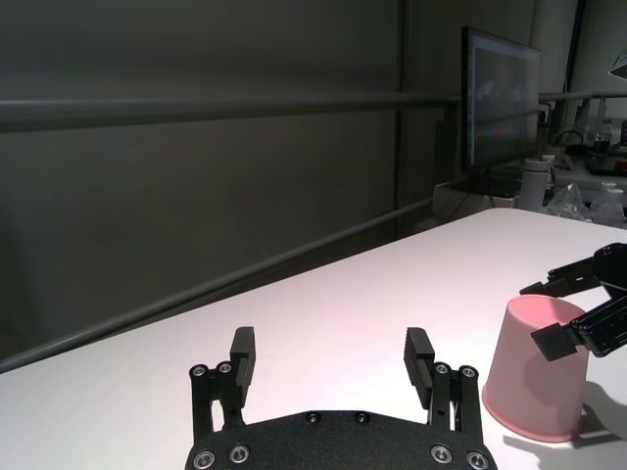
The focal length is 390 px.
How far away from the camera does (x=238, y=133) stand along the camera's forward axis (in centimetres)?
96.0

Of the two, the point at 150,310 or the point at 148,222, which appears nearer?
the point at 150,310

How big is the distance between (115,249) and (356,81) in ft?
2.916

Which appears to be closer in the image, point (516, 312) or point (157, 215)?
point (516, 312)

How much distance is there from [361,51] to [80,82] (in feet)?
2.794

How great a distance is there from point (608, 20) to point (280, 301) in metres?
3.479

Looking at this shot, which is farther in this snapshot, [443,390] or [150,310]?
[150,310]

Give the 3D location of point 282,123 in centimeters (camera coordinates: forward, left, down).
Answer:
(105.8, 7.6, -30.5)

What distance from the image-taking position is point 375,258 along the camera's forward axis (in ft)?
1.896

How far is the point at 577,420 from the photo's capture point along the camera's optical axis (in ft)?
0.866

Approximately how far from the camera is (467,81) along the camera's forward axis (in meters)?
0.966

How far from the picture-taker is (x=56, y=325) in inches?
29.60

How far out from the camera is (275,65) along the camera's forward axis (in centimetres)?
101.5

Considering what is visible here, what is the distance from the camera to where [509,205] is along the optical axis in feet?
3.726

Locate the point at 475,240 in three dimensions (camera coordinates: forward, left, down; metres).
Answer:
(0.639, -0.276, 0.010)

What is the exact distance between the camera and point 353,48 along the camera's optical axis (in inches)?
47.39

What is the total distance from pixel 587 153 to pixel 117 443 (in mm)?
2216
